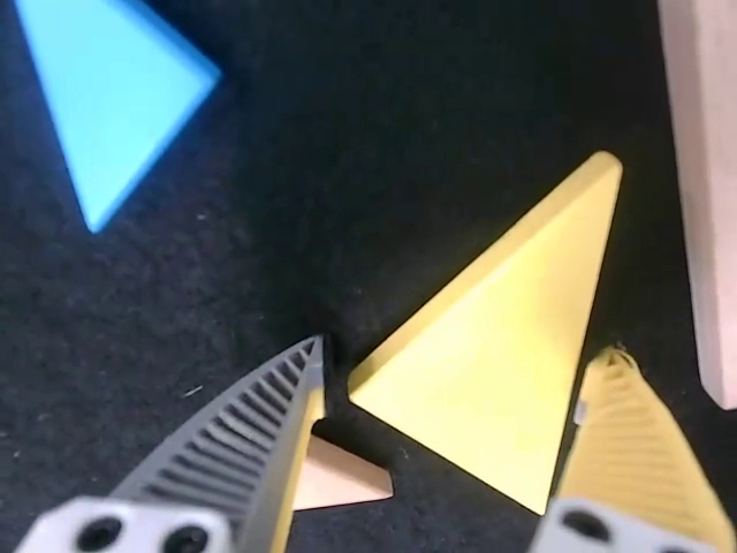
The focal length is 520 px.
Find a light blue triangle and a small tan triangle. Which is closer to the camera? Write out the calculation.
Light blue triangle: pixel (108, 88), depth ≈ 7.1 cm
Small tan triangle: pixel (334, 479), depth ≈ 12.0 cm
Depths: 7.1 < 12.0
Closer: light blue triangle
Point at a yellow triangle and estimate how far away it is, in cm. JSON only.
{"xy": [495, 380], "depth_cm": 10.9}
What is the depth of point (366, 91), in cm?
7.9
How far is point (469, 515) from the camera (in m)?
0.140
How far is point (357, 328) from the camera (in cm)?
10.3
